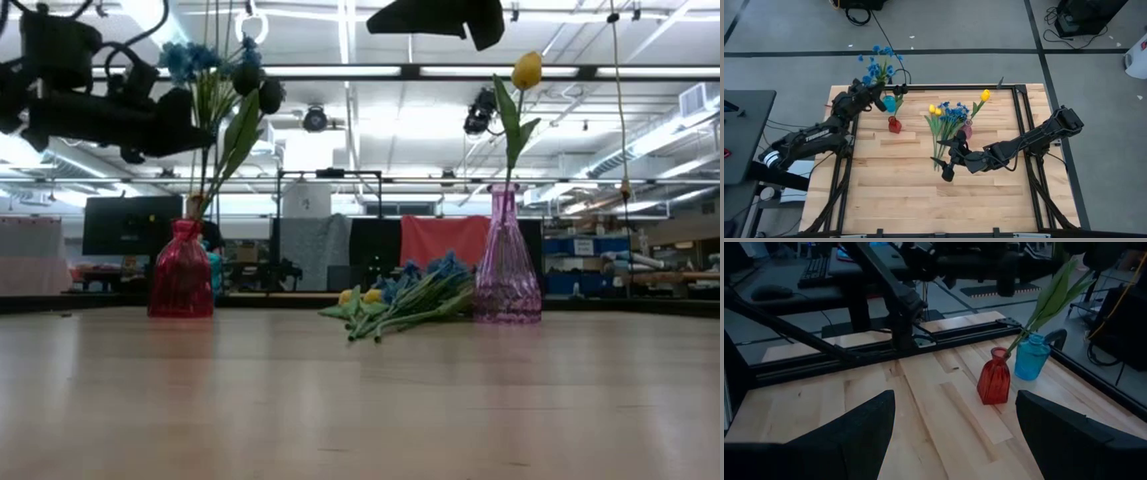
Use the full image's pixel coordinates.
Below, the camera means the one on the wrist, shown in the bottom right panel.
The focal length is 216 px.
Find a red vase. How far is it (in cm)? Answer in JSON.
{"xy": [994, 380], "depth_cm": 41.0}
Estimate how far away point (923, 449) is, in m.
0.351
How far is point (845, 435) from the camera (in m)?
0.062
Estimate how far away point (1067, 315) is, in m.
2.749
